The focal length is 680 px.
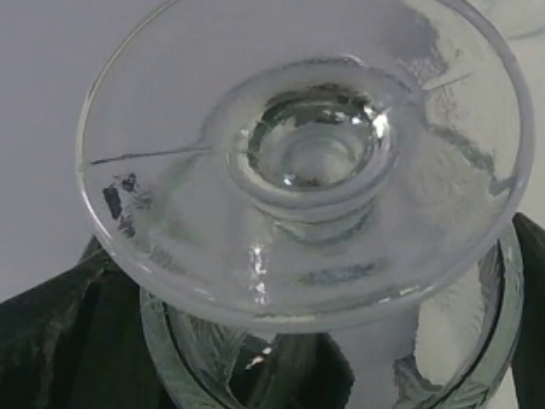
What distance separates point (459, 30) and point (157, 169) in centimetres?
4.9

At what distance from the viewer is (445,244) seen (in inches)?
3.53

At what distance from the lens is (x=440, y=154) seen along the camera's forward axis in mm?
96

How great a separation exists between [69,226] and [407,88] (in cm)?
75.6

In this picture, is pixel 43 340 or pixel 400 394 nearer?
pixel 43 340

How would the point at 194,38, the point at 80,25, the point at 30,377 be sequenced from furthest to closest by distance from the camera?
the point at 80,25
the point at 194,38
the point at 30,377

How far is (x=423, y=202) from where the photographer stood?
93mm

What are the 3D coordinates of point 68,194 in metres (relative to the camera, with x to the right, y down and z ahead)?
(-0.228, -0.014, 0.805)

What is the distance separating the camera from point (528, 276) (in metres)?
0.108

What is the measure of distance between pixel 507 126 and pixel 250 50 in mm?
40

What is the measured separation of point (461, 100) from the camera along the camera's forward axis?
97 mm

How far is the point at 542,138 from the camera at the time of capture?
598mm

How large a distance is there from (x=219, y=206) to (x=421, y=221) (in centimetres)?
2.8

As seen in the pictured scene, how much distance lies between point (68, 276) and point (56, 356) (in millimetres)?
27

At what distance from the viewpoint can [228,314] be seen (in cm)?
8.9

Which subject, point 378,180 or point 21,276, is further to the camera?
point 21,276

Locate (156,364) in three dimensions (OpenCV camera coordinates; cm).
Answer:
(-1.9, 2.6, 11.8)

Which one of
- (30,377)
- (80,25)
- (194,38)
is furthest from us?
(80,25)

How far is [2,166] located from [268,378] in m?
0.734

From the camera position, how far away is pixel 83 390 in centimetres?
9.7

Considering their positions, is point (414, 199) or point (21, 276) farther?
point (21, 276)

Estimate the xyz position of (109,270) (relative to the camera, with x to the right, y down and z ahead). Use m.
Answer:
(-0.025, 0.010, 0.112)

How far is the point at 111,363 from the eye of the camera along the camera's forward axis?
0.106 m
